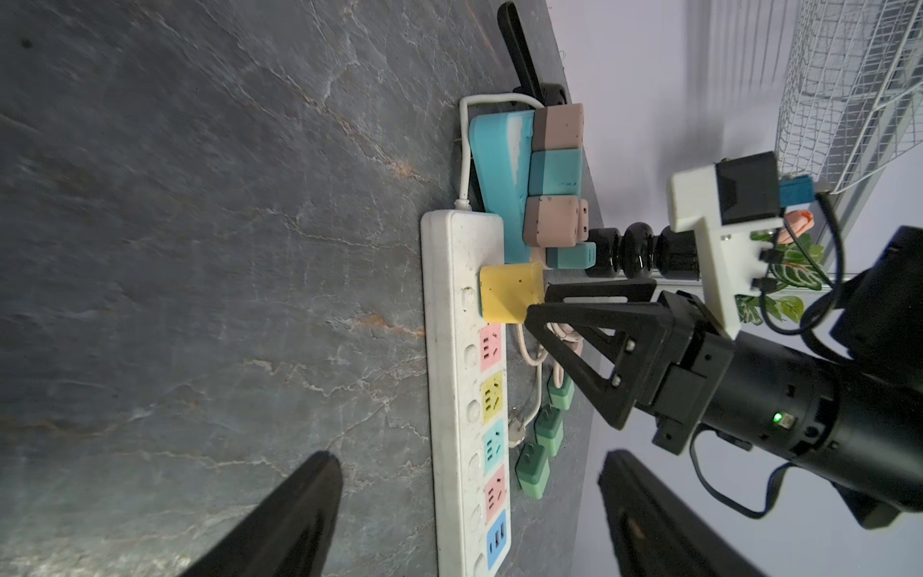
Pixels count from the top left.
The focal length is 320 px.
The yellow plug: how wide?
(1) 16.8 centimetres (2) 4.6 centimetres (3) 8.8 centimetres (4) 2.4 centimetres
(2)
